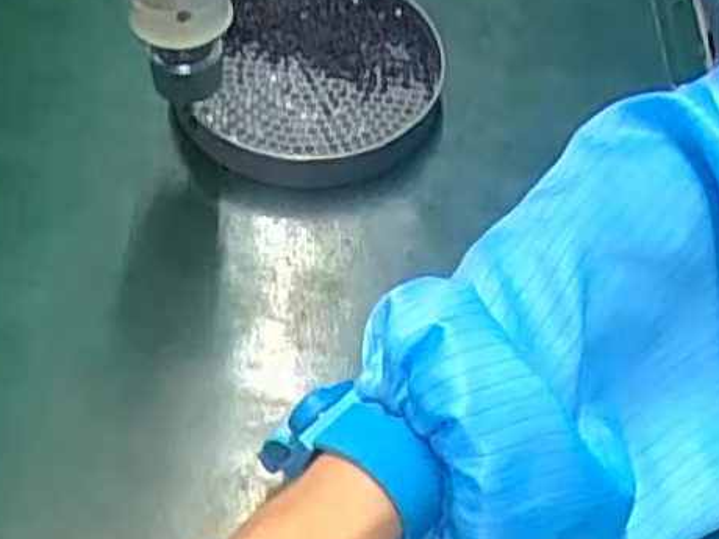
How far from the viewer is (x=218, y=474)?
1.110 ft

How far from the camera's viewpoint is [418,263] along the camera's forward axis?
390mm

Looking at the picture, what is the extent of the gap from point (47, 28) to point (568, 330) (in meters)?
0.28

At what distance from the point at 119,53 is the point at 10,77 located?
0.05 metres

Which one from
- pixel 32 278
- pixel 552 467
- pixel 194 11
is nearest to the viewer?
pixel 552 467

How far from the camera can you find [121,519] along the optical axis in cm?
32.8

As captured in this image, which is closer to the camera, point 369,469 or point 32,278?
point 369,469

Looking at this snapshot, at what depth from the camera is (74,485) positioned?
333 millimetres

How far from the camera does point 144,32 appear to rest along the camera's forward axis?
13.60 inches

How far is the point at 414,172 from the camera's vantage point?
411 millimetres

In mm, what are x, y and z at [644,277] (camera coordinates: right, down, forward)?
(88, 3, 317)

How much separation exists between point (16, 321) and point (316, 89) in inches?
6.09

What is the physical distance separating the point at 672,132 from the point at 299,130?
14.9cm

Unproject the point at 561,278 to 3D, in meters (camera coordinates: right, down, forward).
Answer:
(0.061, 0.003, 0.305)

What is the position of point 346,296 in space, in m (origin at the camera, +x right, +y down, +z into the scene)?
(-0.005, 0.010, 0.378)

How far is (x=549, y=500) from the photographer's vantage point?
0.27m

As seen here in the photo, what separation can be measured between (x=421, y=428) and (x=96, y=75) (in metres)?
0.24

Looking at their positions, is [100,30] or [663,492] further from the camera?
[100,30]

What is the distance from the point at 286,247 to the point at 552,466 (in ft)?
0.52

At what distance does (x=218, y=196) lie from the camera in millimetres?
408

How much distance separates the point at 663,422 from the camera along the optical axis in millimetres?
338

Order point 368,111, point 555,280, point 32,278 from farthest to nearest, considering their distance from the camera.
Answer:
point 368,111 → point 32,278 → point 555,280

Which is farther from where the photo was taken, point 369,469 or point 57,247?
point 57,247
